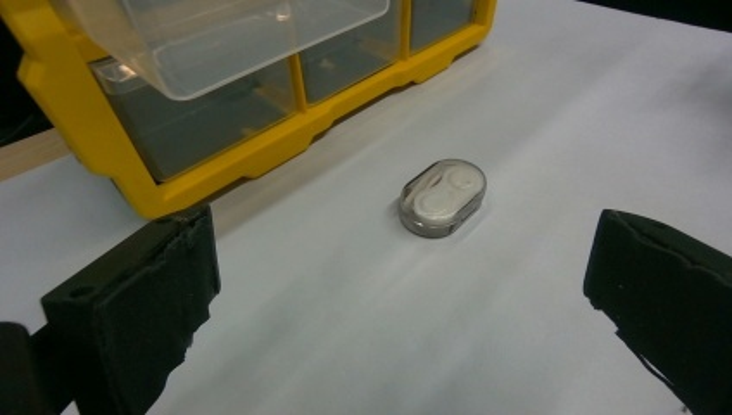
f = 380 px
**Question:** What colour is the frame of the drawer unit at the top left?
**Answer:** The frame of the drawer unit is yellow.

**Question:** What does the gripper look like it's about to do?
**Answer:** Probably pick up the small oval case

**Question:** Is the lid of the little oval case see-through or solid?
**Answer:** See-through, slightly tinted

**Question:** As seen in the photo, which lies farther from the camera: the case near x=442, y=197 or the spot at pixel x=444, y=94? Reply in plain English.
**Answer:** The spot at pixel x=444, y=94 is the farther one.

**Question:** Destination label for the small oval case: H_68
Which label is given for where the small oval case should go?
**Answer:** The small oval case should go to H_68.

